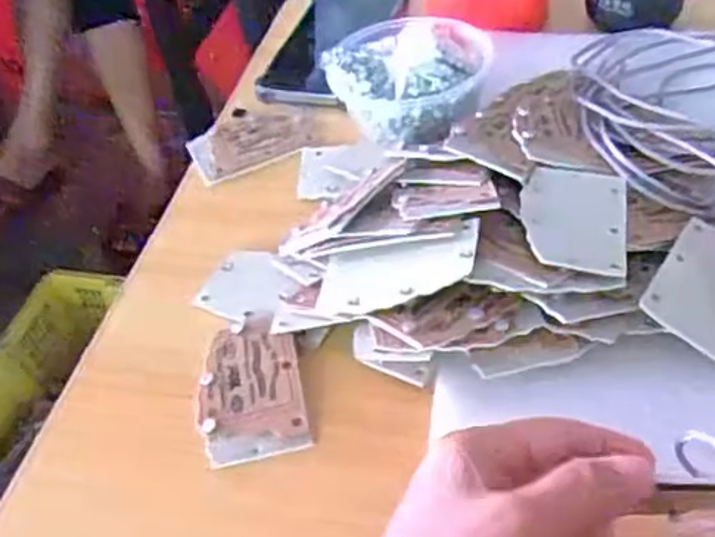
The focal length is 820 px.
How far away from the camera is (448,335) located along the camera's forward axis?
0.399m

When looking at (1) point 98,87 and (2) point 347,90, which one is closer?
(2) point 347,90

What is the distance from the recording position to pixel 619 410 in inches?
15.28

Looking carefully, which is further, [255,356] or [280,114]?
[280,114]

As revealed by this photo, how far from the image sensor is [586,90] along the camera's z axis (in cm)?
54.3

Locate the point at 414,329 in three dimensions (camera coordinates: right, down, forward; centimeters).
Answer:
(2.8, 3.0, 40.1)

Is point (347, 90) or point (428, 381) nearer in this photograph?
point (428, 381)

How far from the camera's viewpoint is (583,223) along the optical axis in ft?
1.409

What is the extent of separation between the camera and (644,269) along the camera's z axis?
0.417m

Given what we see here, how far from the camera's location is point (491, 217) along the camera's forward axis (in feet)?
1.423

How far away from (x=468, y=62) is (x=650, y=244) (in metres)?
0.189

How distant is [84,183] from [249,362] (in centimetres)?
111.0

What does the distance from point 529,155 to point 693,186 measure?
0.320ft

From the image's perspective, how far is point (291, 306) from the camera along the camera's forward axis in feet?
1.463

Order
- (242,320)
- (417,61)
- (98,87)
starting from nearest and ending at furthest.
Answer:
(242,320) → (417,61) → (98,87)

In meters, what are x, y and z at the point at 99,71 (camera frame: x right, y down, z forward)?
(-0.438, -0.335, 1.422)

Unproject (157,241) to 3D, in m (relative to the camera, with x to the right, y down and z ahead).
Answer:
(-0.125, -0.017, 0.519)

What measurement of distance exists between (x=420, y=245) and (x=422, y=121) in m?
0.144

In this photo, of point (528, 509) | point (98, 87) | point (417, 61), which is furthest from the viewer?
point (98, 87)

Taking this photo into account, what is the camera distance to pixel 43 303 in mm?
1156

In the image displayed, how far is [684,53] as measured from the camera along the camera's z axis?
57.6 cm

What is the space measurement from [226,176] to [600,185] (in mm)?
251

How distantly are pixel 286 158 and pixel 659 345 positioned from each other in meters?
0.282
